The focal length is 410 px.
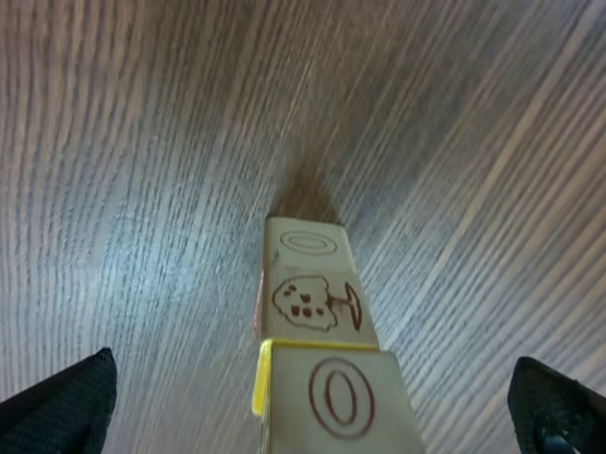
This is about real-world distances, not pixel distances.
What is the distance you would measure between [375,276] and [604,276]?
0.101m

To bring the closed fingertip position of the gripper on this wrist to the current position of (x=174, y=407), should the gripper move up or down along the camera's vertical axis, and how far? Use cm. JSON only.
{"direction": "down", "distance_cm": 5.5}

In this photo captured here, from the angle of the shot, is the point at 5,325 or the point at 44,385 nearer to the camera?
the point at 44,385

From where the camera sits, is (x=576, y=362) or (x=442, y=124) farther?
(x=576, y=362)

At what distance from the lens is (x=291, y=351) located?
3.74 inches

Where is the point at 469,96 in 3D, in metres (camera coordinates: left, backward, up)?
(-0.054, -0.131, 0.042)

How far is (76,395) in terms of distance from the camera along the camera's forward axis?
80 mm

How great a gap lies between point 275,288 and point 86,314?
101mm

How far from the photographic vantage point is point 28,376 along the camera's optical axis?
0.615 ft

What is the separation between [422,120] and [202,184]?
3.06 inches

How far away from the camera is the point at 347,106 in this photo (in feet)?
0.431

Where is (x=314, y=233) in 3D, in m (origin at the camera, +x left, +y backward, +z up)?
(-0.004, -0.144, -0.002)

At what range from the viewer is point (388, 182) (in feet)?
0.477

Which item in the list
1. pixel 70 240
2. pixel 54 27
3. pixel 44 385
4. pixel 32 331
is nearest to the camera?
pixel 44 385

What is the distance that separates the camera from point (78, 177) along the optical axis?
14.0 cm

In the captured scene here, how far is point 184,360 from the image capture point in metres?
0.186

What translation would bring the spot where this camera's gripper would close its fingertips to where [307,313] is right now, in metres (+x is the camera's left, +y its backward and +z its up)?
(0.001, -0.013, 0.012)

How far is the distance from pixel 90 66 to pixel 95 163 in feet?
0.103

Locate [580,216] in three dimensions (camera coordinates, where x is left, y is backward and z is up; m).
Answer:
(-0.109, -0.157, 0.004)

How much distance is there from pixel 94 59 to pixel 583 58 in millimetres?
151

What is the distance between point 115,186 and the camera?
0.142 metres

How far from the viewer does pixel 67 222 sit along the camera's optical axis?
14.8cm

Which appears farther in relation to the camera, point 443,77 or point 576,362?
point 576,362

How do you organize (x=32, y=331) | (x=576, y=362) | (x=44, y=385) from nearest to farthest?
(x=44, y=385)
(x=32, y=331)
(x=576, y=362)

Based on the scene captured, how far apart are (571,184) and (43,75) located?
0.597 feet

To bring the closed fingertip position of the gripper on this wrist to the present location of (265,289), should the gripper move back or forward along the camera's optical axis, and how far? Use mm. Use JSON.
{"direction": "forward", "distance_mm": 21}

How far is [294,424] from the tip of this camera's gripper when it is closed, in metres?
0.016
